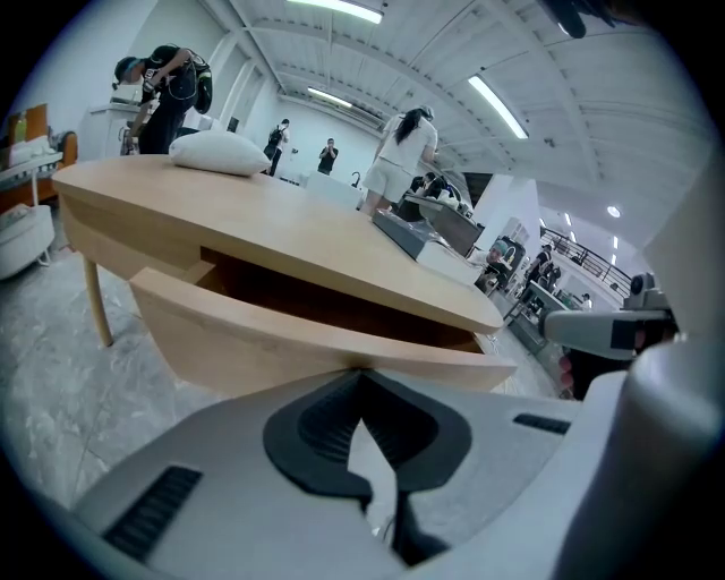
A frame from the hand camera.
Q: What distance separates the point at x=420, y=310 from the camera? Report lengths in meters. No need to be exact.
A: 0.15 meters
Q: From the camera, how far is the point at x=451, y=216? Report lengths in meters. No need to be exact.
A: 1.17 meters
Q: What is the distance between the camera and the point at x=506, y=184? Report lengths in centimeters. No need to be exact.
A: 273 centimeters
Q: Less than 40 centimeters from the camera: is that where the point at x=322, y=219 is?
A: yep
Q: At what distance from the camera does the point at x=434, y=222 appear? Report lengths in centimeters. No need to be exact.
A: 122 centimeters
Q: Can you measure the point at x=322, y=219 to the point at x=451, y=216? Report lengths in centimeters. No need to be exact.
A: 129 centimeters
